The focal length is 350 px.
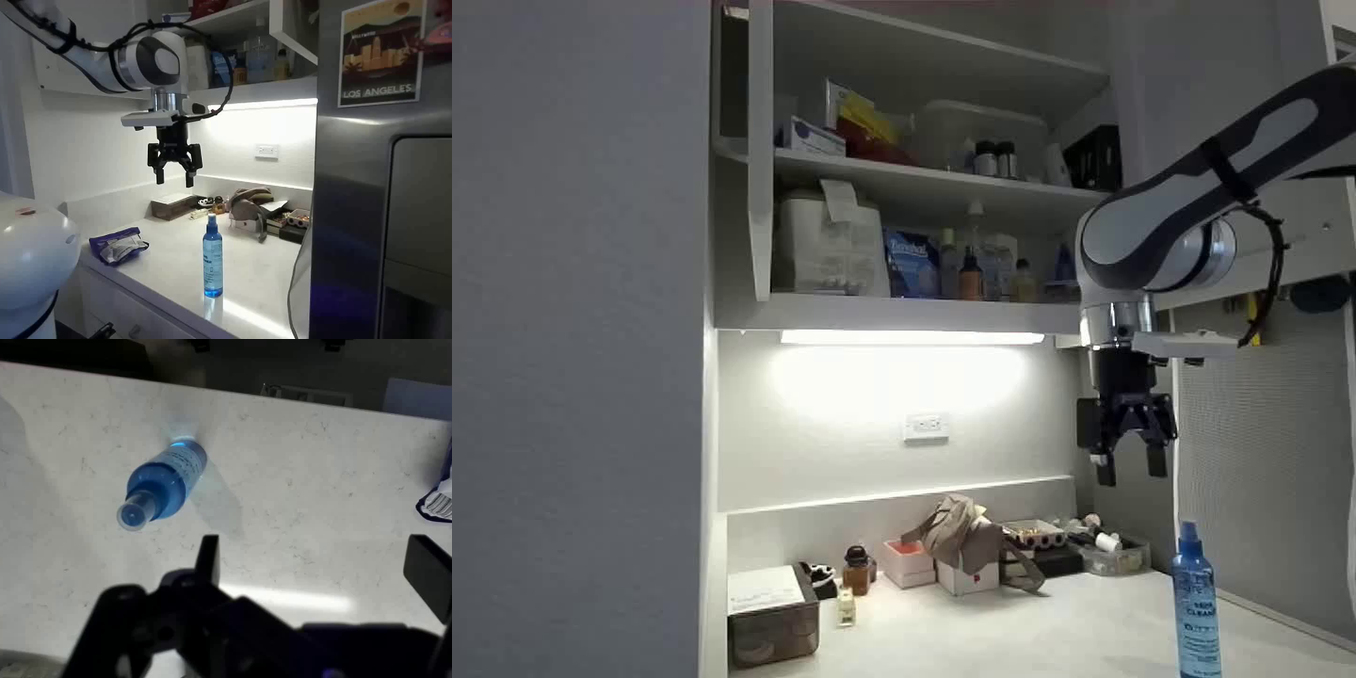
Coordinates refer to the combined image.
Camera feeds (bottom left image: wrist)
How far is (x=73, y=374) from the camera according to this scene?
38.7 cm

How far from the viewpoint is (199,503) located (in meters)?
0.430

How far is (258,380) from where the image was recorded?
1322 millimetres

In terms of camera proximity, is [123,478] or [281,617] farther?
[281,617]

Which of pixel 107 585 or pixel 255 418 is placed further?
pixel 107 585

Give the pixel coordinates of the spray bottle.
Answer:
[168, 476]

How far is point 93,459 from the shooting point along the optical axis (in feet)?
1.372

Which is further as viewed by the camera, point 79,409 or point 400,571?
point 400,571

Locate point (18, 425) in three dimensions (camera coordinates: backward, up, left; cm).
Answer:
(-40.8, 9.4, 23.4)

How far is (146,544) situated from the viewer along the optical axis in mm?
452

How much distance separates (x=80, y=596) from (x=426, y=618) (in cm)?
47.9

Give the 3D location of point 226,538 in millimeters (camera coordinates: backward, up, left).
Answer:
(-446, -39, 0)

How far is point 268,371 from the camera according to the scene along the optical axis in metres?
1.309

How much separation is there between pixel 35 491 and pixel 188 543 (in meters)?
0.195

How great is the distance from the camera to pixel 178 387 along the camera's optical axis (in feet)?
1.271

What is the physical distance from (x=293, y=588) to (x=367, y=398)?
1111 mm

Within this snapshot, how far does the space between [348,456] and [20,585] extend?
459 mm

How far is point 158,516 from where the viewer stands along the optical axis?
25.3 centimetres
